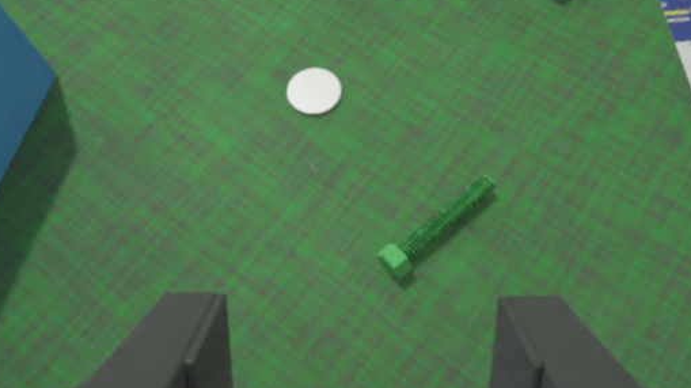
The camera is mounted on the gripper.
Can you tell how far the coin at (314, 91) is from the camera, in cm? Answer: 21.0 centimeters
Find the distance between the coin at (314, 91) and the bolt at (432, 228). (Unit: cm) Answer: 6.9 centimeters
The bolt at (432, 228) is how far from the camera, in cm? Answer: 18.0 centimeters
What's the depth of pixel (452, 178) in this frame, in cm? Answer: 19.5 centimeters
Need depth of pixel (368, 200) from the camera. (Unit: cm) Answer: 19.3 centimeters
